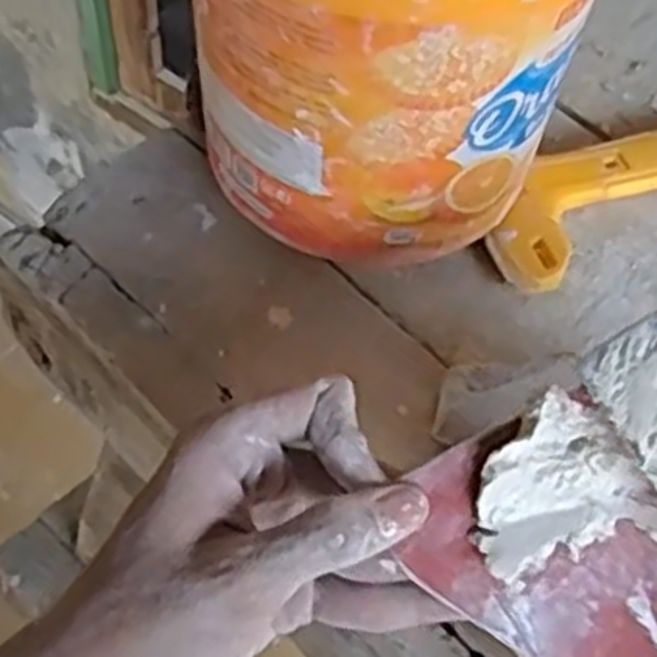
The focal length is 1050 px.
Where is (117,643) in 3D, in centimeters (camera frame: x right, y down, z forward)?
(-5.8, 8.6, 29.6)

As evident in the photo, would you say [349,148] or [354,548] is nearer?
[354,548]

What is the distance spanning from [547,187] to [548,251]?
0.035m

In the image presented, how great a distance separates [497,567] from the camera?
305 mm

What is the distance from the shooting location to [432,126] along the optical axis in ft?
1.175

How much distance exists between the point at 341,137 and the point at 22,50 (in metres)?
1.174

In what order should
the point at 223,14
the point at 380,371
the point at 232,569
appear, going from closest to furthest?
the point at 232,569 < the point at 223,14 < the point at 380,371

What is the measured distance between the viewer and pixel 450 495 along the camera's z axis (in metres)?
0.310

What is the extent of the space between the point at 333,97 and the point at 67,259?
15.2cm

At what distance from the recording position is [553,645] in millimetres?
315

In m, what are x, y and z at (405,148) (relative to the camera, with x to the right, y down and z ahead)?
(0.027, -0.064, 0.366)

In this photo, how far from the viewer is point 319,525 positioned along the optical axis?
29.1 cm

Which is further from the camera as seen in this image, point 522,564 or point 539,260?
point 539,260

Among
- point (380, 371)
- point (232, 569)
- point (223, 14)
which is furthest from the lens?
point (380, 371)

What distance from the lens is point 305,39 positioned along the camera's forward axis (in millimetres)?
332

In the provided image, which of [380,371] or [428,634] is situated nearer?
[428,634]

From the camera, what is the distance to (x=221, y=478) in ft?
1.014

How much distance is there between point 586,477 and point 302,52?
161mm

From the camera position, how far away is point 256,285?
44.2 cm

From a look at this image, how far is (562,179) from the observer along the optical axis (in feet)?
1.515

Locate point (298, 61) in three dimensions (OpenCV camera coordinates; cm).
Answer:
(-1.0, -8.9, 34.3)

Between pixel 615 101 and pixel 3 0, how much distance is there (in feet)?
3.574

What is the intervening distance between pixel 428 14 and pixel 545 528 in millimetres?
154
